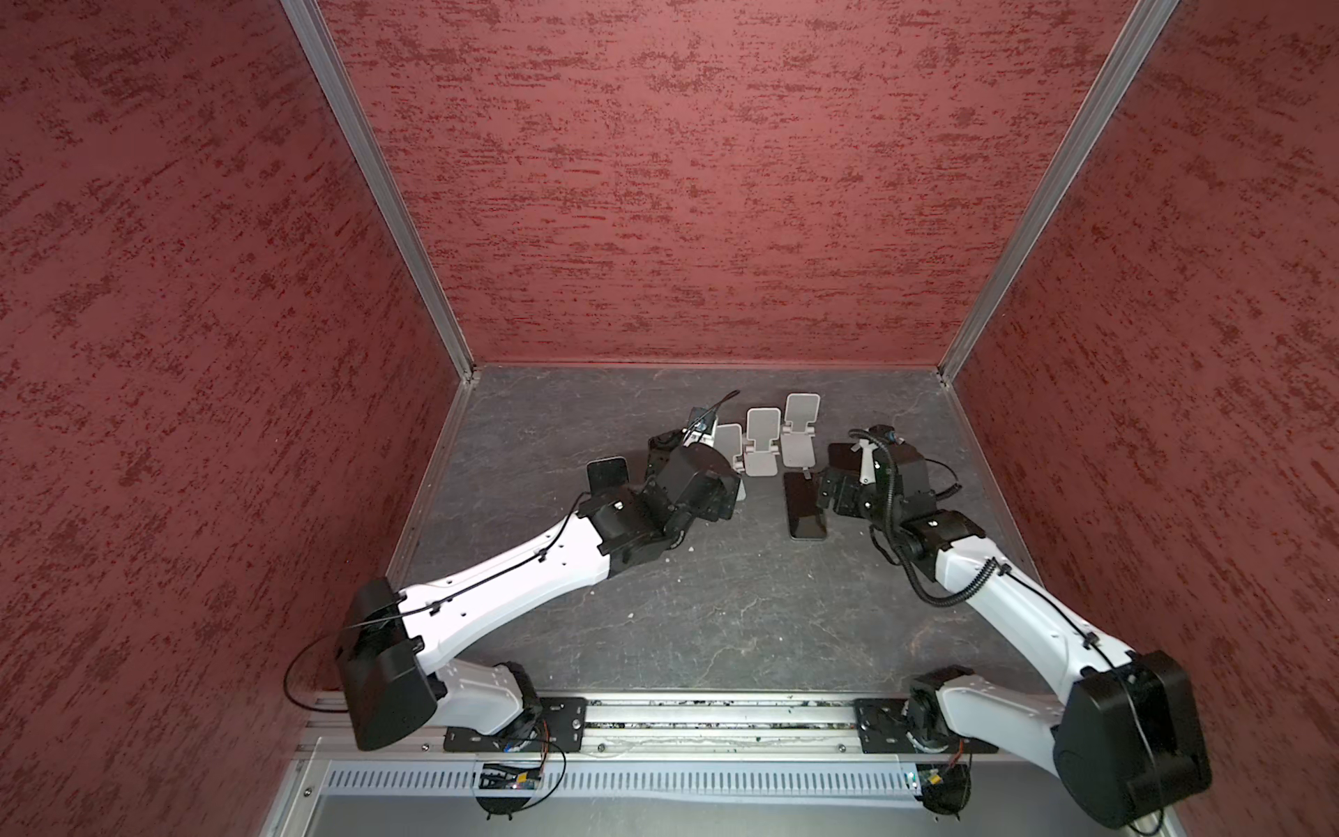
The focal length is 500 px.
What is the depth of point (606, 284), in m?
1.08
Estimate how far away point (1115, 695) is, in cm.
40.5
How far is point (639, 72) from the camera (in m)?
0.77
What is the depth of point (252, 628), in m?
0.66
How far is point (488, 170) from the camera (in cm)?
89.6
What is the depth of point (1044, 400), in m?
0.94
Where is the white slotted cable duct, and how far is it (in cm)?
(410, 780), 71.6 cm
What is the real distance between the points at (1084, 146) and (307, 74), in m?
1.23
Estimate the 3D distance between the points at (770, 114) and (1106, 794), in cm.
91.5
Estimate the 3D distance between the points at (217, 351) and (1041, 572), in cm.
134.0
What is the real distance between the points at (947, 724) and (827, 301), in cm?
80.0
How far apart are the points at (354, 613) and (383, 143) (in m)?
0.81
